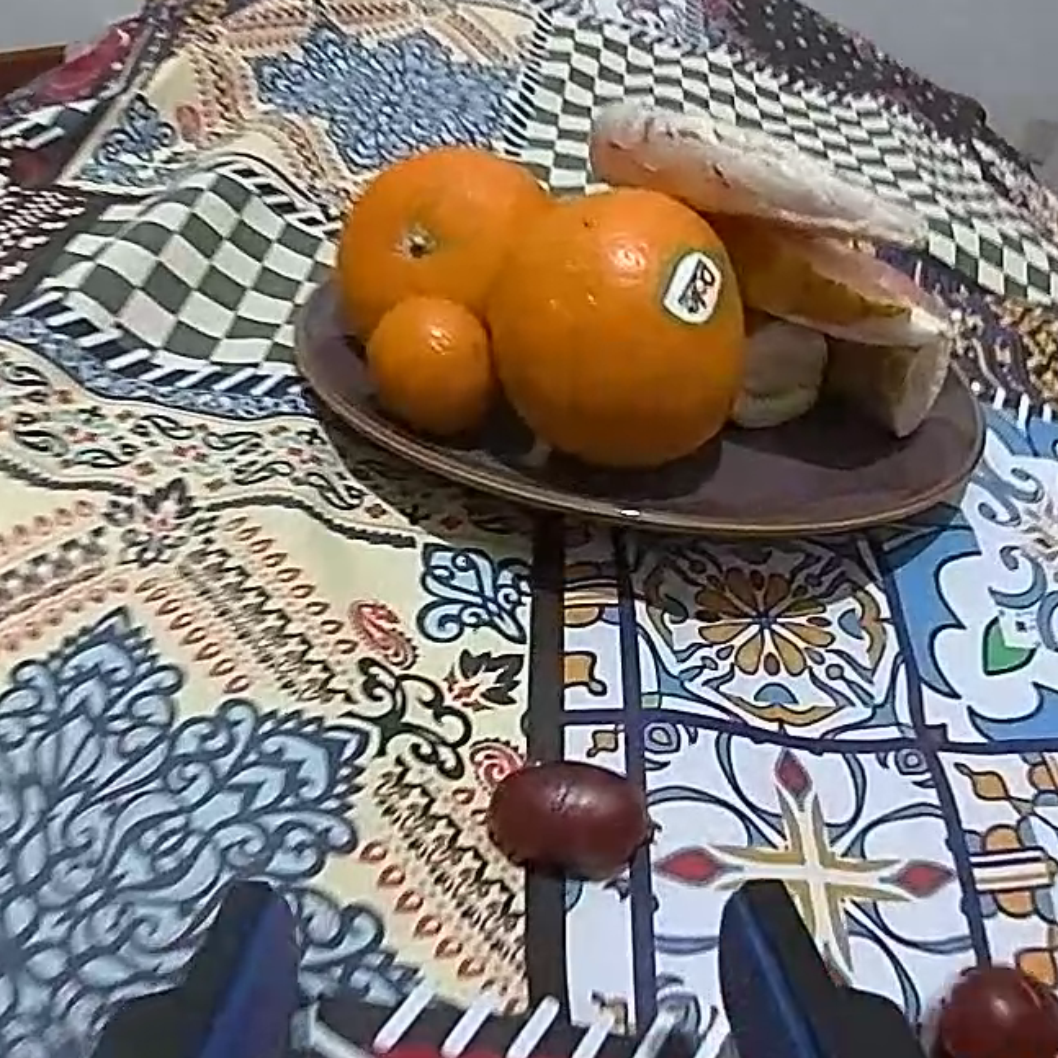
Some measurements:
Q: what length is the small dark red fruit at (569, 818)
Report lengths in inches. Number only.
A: 1.1
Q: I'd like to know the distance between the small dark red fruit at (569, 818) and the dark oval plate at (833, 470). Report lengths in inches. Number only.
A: 5.2
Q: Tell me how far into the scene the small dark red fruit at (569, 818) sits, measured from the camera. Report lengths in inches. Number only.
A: 6.8
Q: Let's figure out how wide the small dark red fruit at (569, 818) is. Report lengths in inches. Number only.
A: 0.7
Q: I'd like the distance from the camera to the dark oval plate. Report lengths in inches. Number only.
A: 9.9
